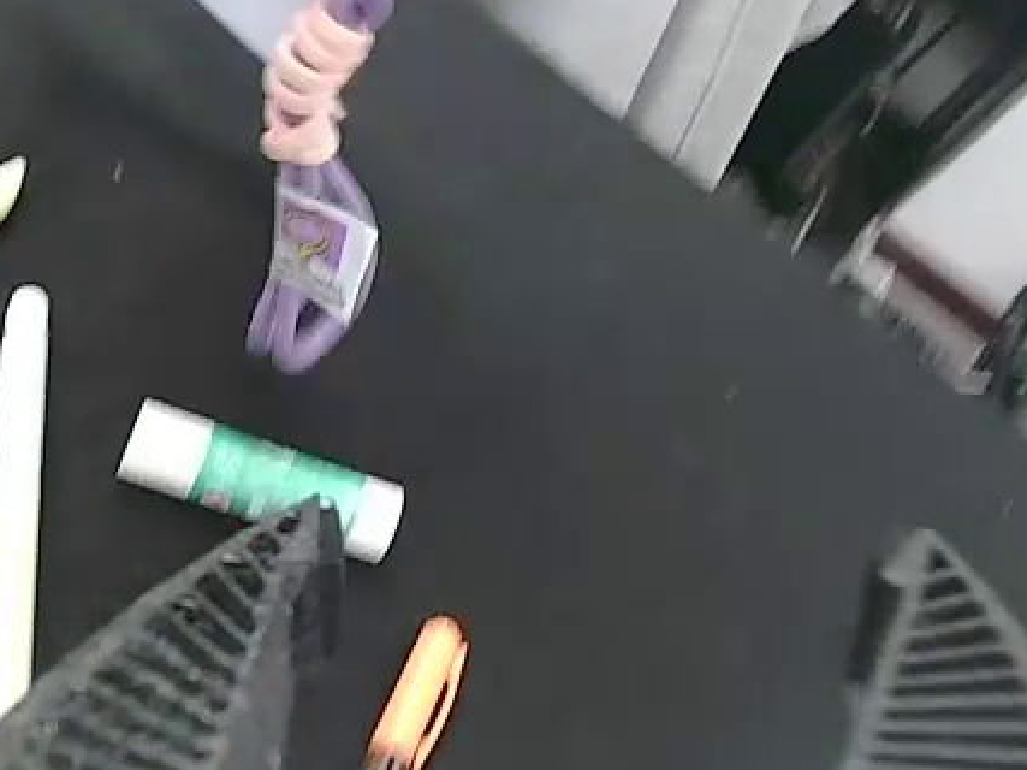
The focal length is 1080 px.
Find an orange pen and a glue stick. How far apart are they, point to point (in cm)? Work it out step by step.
Orange pen: at (412, 703), depth ≈ 29.3 cm
Glue stick: at (263, 477), depth ≈ 30.6 cm
Offset across the image ≈ 7.3 cm
Depth offset = 30.6 - 29.3 = 1.3 cm
Distance = sqrt(offset across the image^2 + depth offset^2) = sqrt(7.3^2 + 1.3^2) = 7.4 cm
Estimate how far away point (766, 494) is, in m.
0.397
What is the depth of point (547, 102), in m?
0.480
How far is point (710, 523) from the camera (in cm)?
38.0
